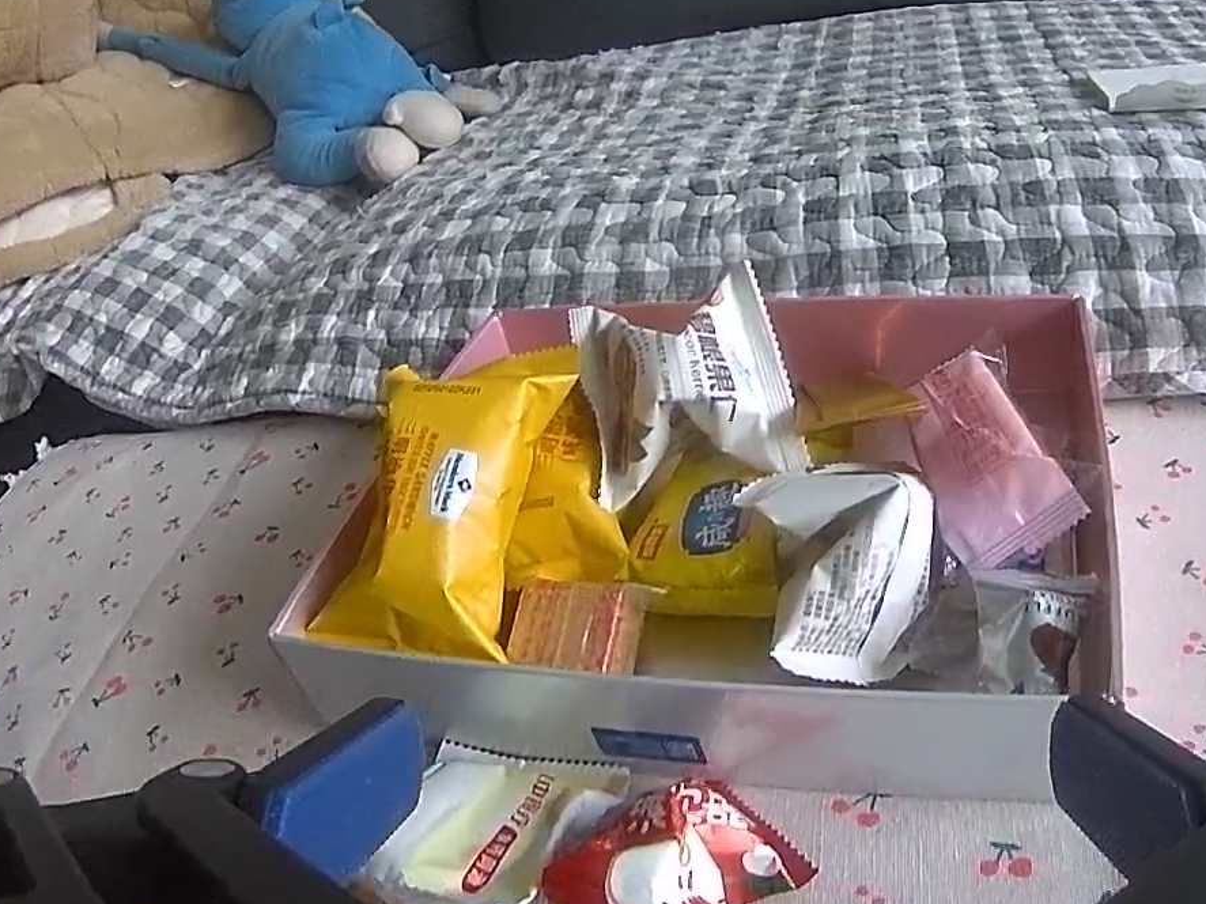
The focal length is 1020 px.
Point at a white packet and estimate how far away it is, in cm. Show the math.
Location: (717, 373)
Edges: (591, 406), (783, 364)
Span in the image = √((783 - 591)² + (406 - 364)²) = 197 px
Actual span ≈ 6.7 cm
Depth = focal length · actual span / span in the image = 1020 · 6.7 / 197 = 34.7 cm
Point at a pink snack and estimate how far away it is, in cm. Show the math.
Location: (1004, 495)
Edges: (935, 496), (1029, 430)
Span in the image = √((1029 - 935)² + (496 - 430)²) = 115 px
Actual span ≈ 3.4 cm
Depth = focal length · actual span / span in the image = 1020 · 3.4 / 115 = 30.2 cm
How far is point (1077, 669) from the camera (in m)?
0.257
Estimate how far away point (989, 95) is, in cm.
53.1
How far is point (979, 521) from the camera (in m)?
0.288
